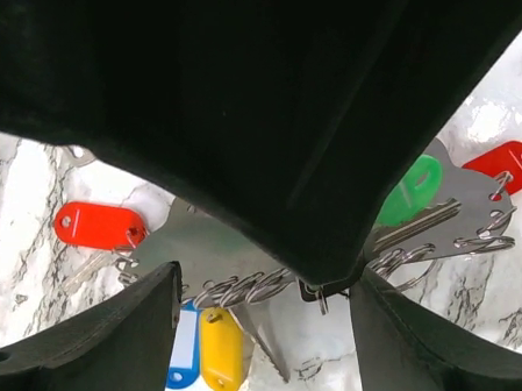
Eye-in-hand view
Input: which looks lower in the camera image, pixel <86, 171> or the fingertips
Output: the fingertips
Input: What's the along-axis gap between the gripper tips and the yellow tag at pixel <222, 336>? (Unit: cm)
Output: 0.9 centimetres
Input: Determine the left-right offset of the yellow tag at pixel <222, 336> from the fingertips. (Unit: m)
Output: left by 0.021 metres
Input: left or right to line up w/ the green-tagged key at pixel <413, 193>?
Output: right
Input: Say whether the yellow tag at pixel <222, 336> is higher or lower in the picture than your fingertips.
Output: lower
